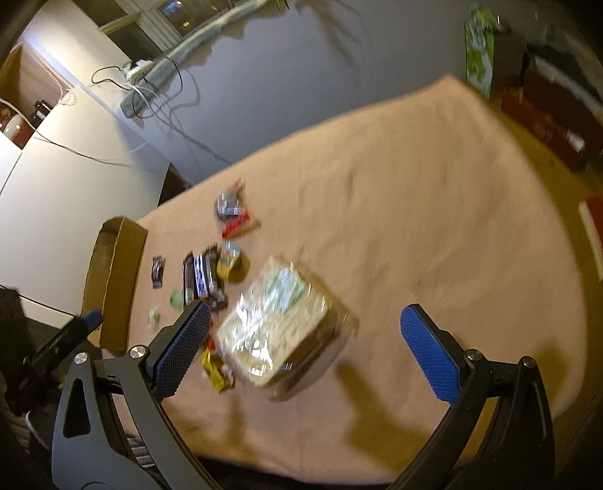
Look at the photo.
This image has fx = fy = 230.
Which is nearer to the camera, would you say: the point at column 387, row 171 or the cracker pack located at column 279, row 328?
=> The cracker pack located at column 279, row 328.
Checking: how far is the point at column 203, row 229 from my camera right now?
=> 31.2 cm.
Report the depth value at the point at column 148, row 104.
=> 51.5 cm.
How far is the point at column 203, row 229 from the cracker pack located at column 279, row 328?
=> 20.1 cm.
